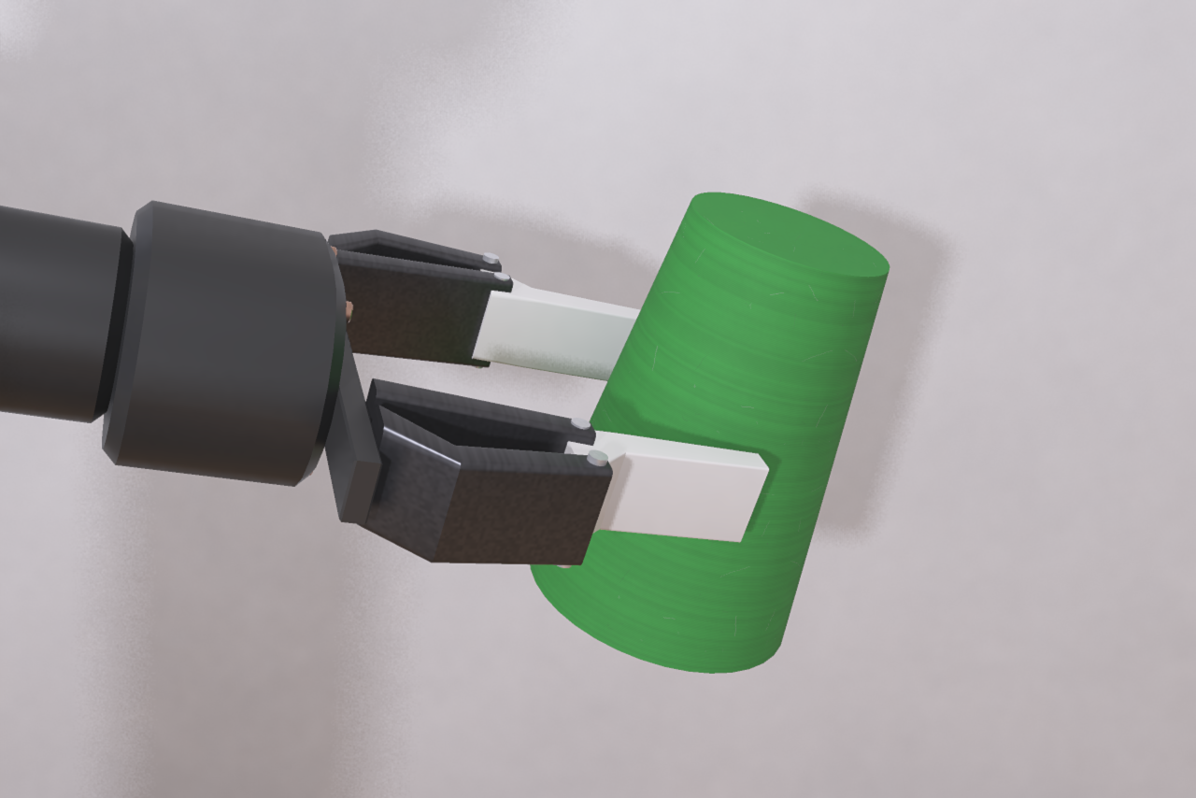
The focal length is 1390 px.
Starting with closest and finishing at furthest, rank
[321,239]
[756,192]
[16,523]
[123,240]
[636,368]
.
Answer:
[123,240], [321,239], [636,368], [756,192], [16,523]

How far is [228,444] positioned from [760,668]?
41.5 cm

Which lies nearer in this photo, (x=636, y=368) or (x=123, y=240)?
(x=123, y=240)

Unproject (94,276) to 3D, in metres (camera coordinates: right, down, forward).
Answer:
(-0.109, -0.027, 0.299)

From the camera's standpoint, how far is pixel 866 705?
26.70 inches

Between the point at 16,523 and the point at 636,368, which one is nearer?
the point at 636,368

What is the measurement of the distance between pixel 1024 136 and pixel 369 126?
0.27 meters

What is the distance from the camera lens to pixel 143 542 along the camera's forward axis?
63.4cm

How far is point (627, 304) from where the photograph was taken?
594mm

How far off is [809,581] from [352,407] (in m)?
0.39

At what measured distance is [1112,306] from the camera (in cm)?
60.0

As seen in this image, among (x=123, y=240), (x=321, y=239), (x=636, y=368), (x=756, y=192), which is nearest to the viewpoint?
(x=123, y=240)

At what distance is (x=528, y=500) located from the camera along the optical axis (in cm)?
29.5

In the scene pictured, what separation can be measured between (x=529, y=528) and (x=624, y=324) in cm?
11.5

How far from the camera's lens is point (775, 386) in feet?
1.12

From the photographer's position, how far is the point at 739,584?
361 millimetres

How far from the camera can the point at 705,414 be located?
346 mm

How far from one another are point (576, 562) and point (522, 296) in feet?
0.34

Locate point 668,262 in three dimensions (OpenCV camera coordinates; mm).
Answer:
(18, -35, 357)

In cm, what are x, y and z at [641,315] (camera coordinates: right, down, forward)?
(1.1, -2.2, 36.5)

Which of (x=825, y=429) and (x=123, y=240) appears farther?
(x=825, y=429)

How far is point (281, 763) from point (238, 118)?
12.55 inches

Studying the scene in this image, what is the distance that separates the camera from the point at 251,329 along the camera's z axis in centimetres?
29.9
